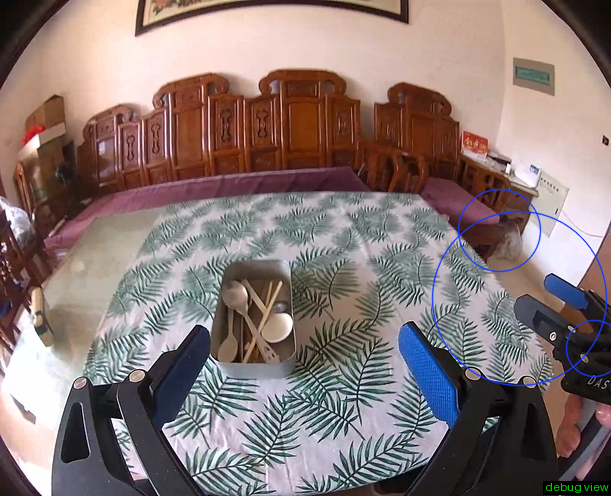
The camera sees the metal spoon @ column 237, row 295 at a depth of 378 mm.
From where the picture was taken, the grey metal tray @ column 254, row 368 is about 283 mm away.
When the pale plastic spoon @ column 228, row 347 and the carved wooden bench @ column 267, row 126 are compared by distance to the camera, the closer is the pale plastic spoon.
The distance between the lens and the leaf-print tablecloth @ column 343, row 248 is 560 mm.
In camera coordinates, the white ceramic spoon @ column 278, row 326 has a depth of 363 mm.
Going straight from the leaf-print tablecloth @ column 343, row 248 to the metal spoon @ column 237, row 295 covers 289 mm.
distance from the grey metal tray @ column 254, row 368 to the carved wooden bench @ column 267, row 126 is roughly 1331 mm
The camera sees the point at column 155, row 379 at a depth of 68 mm.
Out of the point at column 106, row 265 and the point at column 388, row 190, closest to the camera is the point at column 106, row 265.
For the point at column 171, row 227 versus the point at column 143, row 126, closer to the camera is the point at column 171, row 227.
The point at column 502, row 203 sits 1028 mm from the camera.
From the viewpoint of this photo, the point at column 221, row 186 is 1149 mm away.
